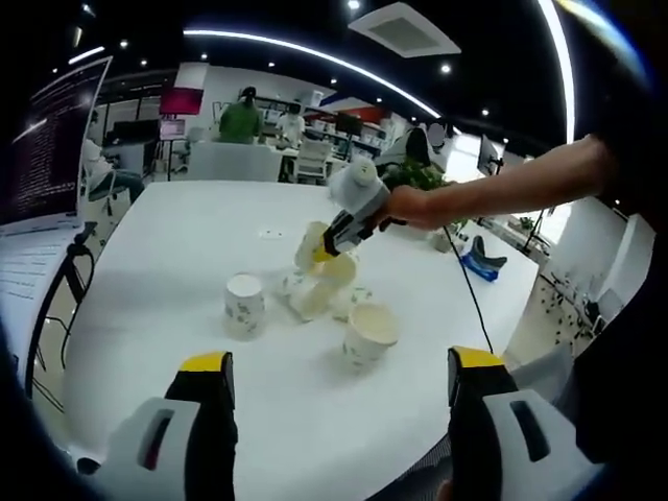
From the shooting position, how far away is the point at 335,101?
423.4 cm

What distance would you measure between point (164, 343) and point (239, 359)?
0.405ft

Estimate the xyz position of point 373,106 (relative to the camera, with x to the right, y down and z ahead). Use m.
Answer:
(0.844, -3.657, 4.703)

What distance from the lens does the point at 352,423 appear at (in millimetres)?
219

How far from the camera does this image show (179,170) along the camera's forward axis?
9.909 feet

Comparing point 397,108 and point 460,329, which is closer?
point 460,329

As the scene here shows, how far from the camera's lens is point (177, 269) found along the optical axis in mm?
364

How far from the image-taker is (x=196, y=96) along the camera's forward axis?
1664 mm

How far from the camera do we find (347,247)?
0.362 metres

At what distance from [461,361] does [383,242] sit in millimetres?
686

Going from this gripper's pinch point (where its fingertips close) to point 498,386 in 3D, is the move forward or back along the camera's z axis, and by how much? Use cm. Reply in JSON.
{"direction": "back", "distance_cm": 6.6}

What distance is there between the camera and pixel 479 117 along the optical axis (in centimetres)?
340.2

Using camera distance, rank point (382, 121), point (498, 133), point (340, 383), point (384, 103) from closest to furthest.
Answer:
1. point (340, 383)
2. point (498, 133)
3. point (384, 103)
4. point (382, 121)

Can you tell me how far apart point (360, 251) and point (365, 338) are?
1.373 ft

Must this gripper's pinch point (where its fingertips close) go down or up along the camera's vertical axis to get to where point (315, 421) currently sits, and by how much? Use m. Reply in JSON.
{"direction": "down", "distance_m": 0.160}

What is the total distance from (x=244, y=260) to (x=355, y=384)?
348mm

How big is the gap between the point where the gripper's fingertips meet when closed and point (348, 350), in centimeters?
18.0

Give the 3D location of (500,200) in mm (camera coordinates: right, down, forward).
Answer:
(223, -69, 241)

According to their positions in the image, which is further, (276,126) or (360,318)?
(276,126)

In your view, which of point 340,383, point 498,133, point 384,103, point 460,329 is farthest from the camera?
point 384,103

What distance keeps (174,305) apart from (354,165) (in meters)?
0.365

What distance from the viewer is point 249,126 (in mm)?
1831

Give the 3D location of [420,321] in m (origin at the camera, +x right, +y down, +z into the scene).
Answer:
(0.170, 0.151, 0.430)

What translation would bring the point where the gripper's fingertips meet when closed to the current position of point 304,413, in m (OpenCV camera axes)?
(-0.042, 0.153, 0.093)

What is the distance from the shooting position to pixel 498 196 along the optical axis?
241mm

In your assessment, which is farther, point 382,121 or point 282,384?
point 382,121

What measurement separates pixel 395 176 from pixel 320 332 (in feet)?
2.401
